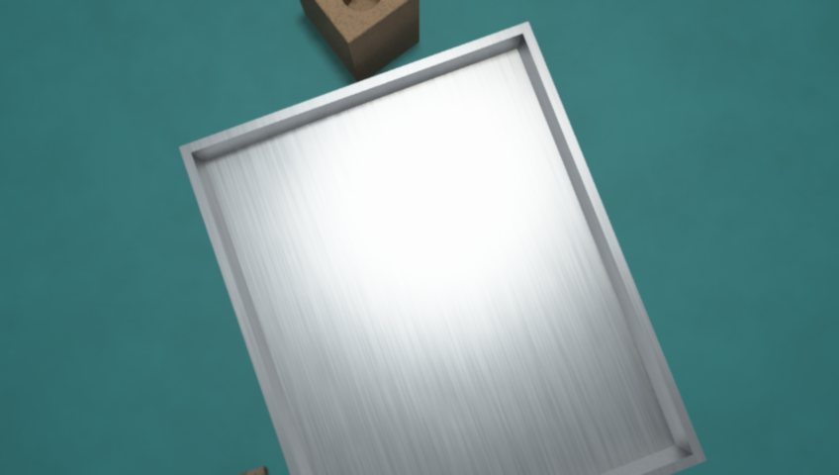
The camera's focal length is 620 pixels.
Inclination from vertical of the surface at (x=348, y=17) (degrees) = 90
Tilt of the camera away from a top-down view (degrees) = 6
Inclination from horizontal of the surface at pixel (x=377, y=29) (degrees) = 89
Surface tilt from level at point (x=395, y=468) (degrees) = 0
